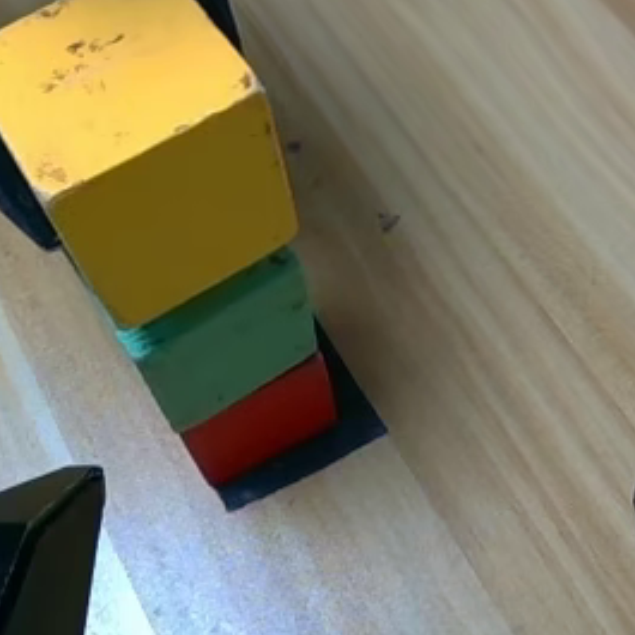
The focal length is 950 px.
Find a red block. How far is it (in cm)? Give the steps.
Position in the image: (255, 415)
Opposite edges: (199, 463), (331, 386)
Apparent span = √((331 - 199)² + (463 - 386)²) = 153 px
True span ≈ 4.0 cm
Distance = focal length · true span / apparent span = 950 · 4.0 / 153 = 24.8 cm
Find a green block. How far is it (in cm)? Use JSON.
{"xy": [231, 339], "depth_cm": 20.4}
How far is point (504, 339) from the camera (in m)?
0.27
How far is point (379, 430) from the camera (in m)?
0.26
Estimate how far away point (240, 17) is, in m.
0.34
